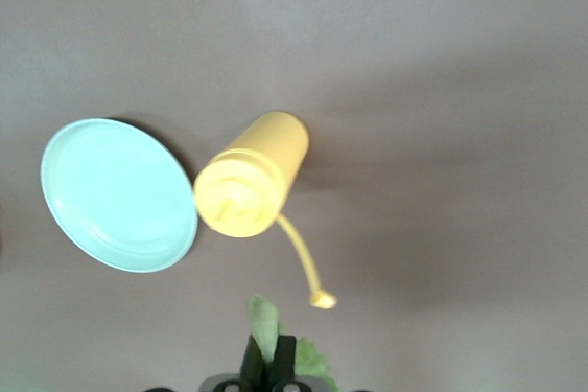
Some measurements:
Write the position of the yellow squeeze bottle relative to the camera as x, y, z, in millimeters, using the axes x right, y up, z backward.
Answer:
(-34, 26, -279)
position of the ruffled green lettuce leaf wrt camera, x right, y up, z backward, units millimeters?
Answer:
(-14, -42, -156)
